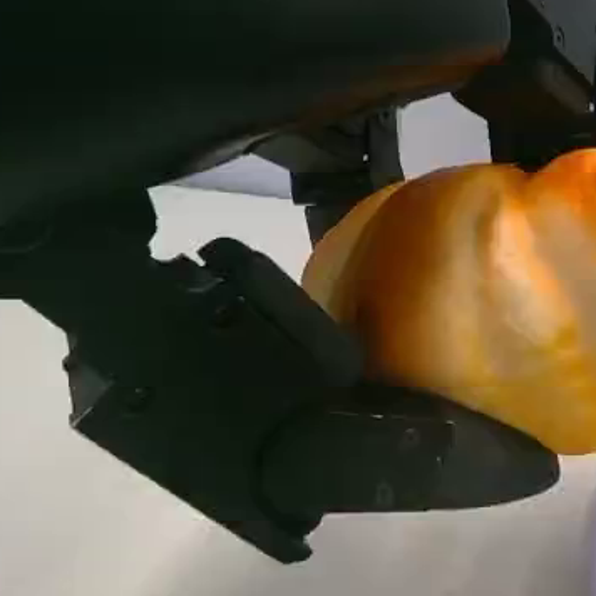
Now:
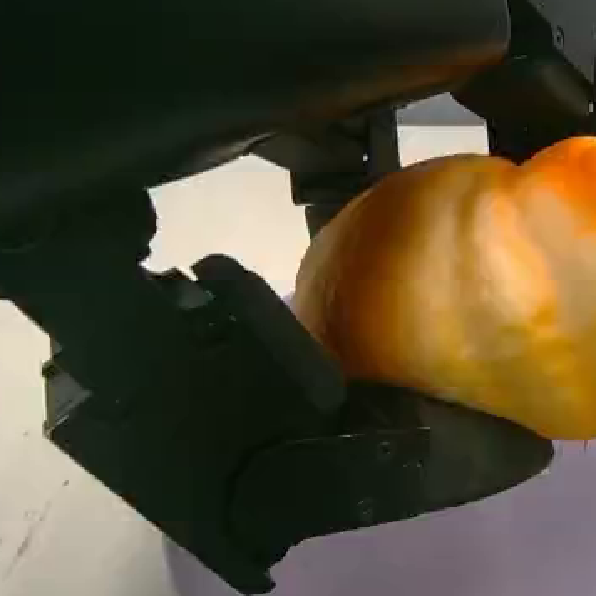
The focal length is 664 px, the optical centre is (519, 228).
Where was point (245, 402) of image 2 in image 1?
on the gripper
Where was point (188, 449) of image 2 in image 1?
on the gripper
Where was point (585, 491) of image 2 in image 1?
out of view
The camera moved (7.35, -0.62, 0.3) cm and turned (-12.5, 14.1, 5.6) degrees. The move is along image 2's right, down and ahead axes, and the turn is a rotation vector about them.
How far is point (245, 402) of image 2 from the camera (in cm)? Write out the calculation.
Same point in image 1: it moves with the camera, so can't triangulate
Estimated depth: about 8.1 cm
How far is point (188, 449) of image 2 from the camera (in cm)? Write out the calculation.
Same point in image 1: it moves with the camera, so can't triangulate
Estimated depth: about 8.0 cm
